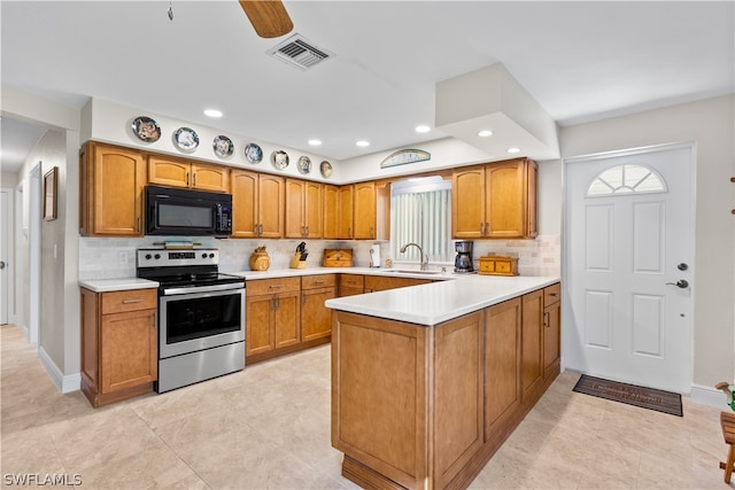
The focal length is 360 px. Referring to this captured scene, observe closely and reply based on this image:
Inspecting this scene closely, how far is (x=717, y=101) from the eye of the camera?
283 centimetres

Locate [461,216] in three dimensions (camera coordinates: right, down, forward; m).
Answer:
(1.03, -0.32, 4.02)

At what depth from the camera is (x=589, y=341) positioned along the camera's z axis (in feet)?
11.6

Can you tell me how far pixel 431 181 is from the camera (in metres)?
4.65

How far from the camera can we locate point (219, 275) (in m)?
3.82

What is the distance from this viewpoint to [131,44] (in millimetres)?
2152

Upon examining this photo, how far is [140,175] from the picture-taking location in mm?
3268

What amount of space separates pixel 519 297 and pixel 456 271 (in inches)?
64.6

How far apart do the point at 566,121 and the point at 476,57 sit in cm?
163

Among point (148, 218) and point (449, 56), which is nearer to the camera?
point (449, 56)

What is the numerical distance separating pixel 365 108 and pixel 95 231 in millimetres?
2484

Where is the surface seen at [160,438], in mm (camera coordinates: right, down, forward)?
(-1328, 1243, 2336)

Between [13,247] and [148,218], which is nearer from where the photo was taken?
[148,218]

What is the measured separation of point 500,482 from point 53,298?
161 inches

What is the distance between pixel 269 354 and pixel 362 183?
2.50 metres

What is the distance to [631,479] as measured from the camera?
1930mm

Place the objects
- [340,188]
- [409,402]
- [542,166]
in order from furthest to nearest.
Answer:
[340,188] > [542,166] > [409,402]

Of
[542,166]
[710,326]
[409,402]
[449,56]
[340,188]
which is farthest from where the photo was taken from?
[340,188]

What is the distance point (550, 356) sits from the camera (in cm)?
327

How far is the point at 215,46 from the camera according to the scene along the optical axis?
2.17 metres

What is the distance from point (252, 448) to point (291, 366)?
1486 millimetres

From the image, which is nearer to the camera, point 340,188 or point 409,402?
point 409,402

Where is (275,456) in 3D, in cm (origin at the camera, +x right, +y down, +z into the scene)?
(-55, 125, 216)
